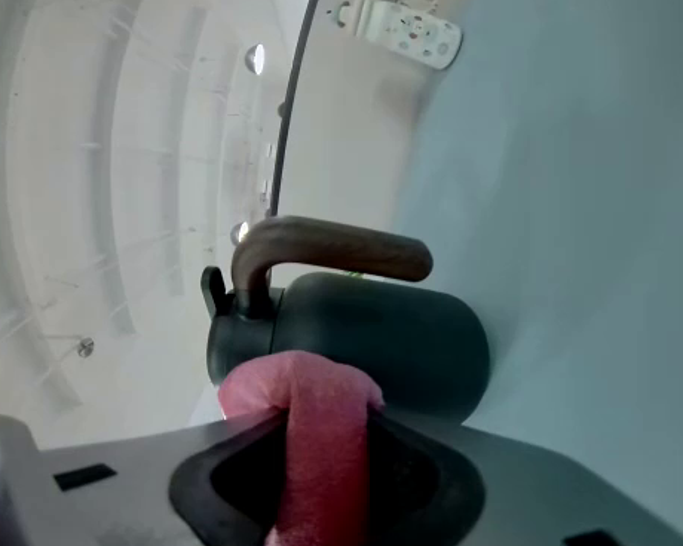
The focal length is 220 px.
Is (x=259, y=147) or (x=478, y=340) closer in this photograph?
(x=478, y=340)

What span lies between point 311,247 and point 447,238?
0.621ft

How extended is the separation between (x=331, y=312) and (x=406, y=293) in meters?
0.061

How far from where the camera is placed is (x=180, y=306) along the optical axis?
3.587m

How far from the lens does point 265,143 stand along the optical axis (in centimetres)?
491.2

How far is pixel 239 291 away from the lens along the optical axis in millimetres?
132

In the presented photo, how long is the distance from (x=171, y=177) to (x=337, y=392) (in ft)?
14.580

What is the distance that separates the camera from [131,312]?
2.553m

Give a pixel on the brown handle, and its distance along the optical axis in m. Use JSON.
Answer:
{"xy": [336, 247], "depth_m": 0.110}

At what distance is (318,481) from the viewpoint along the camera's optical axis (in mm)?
64

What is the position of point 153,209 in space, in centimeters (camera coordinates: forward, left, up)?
(290.3, 297.6, 105.9)

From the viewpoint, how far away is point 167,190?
312.4cm

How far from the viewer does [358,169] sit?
0.420 m

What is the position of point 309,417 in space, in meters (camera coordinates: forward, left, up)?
(0.076, 0.012, -0.056)

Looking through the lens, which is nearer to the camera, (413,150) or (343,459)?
(343,459)

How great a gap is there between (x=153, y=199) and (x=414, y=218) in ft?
13.527

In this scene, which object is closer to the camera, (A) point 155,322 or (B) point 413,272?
(B) point 413,272

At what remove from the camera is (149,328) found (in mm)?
2928
